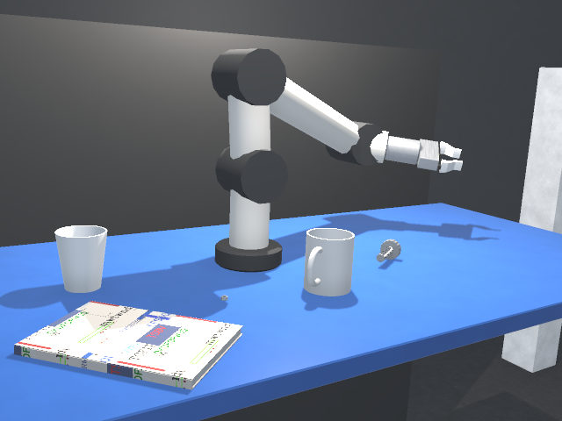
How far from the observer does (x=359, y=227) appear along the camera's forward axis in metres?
1.43

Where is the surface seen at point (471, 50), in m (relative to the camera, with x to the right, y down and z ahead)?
(1.093, -0.917, 3.499)

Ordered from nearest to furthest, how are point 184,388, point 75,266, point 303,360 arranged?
point 184,388, point 303,360, point 75,266

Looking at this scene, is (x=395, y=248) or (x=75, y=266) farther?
(x=395, y=248)

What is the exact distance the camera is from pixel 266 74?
3.307 ft

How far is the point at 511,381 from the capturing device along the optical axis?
270.8 centimetres

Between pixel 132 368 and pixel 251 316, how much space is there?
0.23 meters

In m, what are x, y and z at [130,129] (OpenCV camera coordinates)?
(-0.322, -0.174, 1.305)

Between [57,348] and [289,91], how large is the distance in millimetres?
596

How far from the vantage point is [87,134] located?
4.133 feet

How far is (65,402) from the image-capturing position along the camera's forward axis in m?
0.63

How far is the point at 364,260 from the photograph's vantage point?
3.831ft

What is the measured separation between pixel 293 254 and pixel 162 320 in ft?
1.38

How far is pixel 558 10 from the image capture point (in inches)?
139.45

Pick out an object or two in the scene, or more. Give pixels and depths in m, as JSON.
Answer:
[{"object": "book", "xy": [133, 343], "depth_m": 0.743}, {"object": "bolt", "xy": [389, 250], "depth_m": 1.156}]

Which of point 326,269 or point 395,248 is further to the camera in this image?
point 395,248

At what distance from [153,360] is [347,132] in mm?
729

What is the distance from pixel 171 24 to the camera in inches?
124.77
